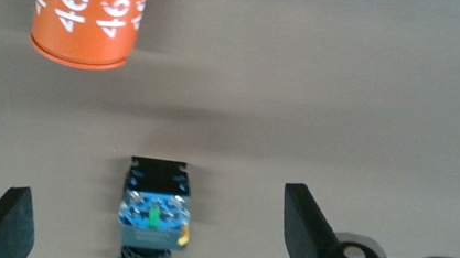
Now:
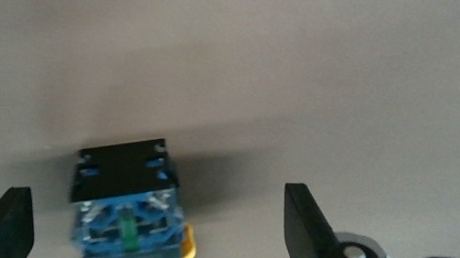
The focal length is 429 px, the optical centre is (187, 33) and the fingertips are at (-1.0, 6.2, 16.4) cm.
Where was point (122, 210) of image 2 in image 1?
[155, 202]
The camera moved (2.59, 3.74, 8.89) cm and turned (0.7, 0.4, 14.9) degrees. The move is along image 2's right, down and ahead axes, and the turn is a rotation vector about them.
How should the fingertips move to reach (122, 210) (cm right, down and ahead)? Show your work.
In image 1: (155, 202)
Lens distortion: small
Without the rotation = (155, 202) rotated by (-0.7, -0.4, -14.9) degrees = (197, 211)
Disparity in x = 197 − 122 = 75 px
Pixels from centre = 197 − 187 = 10 px
Depth = (focal length × move right − pixels from centre × move ahead) ÷ disparity = (429 × 2.59 − 10 × 8.89) ÷ 75 = (1111.11 − 88.9) ÷ 75 = 1022.21 ÷ 75 = 13.6 cm
Right of the camera = (x − centre x) × depth ÷ focal length = (122 − 187) × 13.6 ÷ 429 = -2.1 cm
Down from the camera = (y − centre y) × depth ÷ focal length = (210 − 33) × 13.6 ÷ 429 = 5.6 cm
Offset = (right, down, depth) − fingertips = (-2.1, 5.6, 13.6) − (-1.0, 6.2, 16.4) = (-1.1, -0.6, -2.8) cm
Would the fingertips close on that exact spot? maybe
